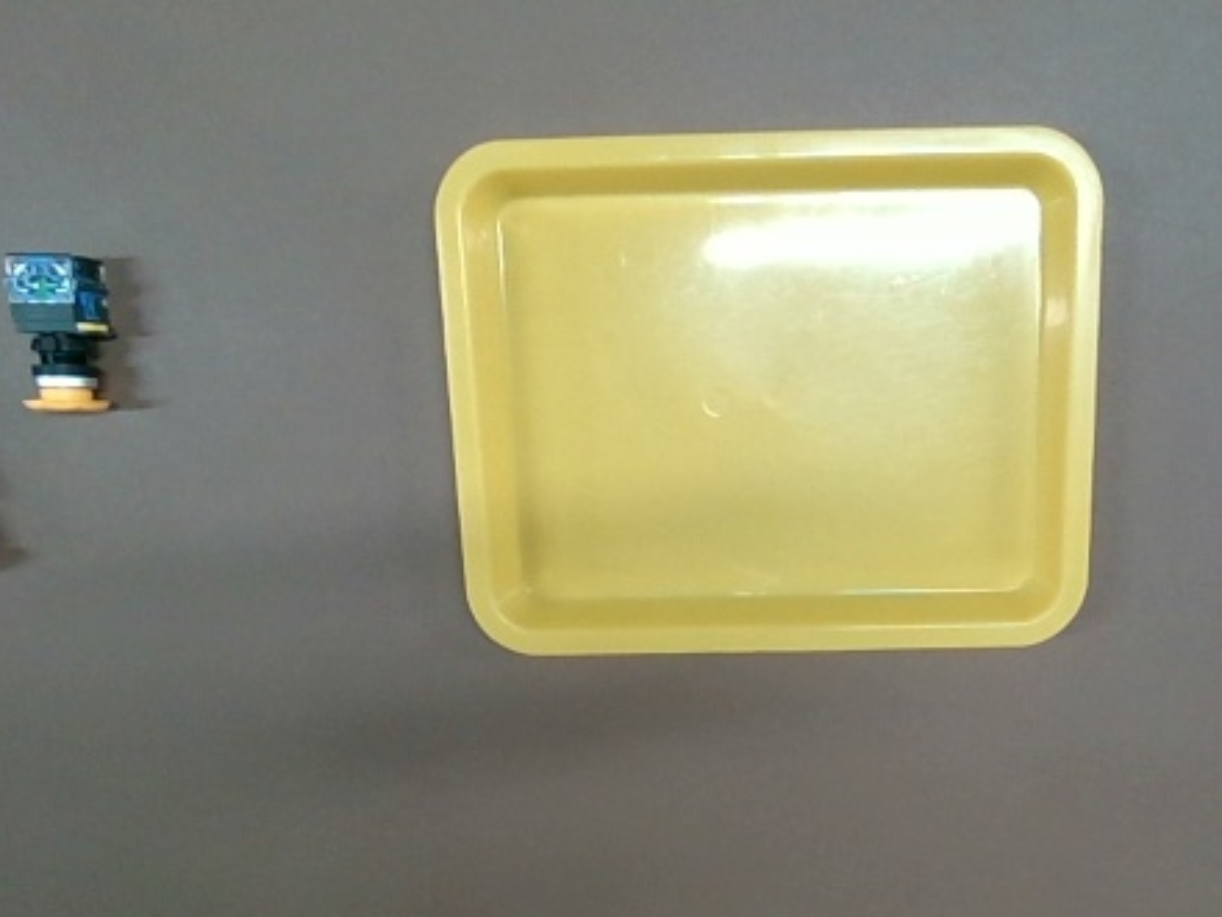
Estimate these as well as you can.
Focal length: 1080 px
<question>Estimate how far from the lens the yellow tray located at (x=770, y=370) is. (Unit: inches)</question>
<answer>23 inches or so.</answer>
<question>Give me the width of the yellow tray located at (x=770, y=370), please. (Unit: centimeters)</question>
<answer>Close to 33 centimeters.</answer>
